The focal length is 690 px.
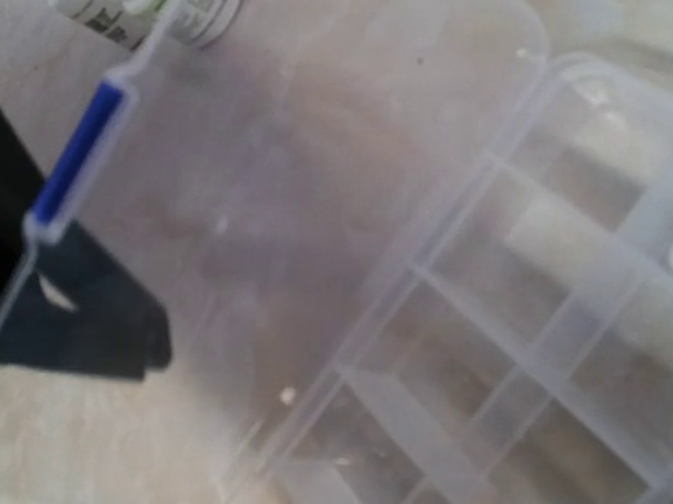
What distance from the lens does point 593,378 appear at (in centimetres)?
12.3

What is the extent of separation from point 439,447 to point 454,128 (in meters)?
0.072

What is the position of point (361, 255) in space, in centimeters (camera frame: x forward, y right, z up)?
(16.8, 0.6, -0.1)

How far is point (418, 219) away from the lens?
16.1cm

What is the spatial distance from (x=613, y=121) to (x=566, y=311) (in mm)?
40

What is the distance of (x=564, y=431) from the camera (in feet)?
0.405

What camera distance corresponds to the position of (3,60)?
0.408 meters

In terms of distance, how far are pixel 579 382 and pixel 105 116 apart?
0.312 ft

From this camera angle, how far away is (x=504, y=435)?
0.131 meters

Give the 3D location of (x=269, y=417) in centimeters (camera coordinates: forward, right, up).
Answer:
(17.2, -1.7, -4.2)

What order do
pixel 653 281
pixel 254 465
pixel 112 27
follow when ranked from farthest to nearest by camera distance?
pixel 112 27, pixel 254 465, pixel 653 281

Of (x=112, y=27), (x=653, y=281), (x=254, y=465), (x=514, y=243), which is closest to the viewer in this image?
(x=653, y=281)

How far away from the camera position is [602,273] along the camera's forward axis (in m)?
0.128

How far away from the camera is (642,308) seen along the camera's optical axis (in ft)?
0.397

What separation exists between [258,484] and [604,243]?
100 millimetres

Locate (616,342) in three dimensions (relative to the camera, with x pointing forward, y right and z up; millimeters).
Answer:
(122, 51, -16)

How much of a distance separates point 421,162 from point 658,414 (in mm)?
78

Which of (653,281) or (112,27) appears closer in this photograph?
(653,281)

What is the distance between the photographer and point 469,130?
0.158 metres

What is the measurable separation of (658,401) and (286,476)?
3.45 inches

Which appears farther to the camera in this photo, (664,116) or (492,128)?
(492,128)

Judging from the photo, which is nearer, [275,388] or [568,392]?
[568,392]

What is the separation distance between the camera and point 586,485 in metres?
0.118
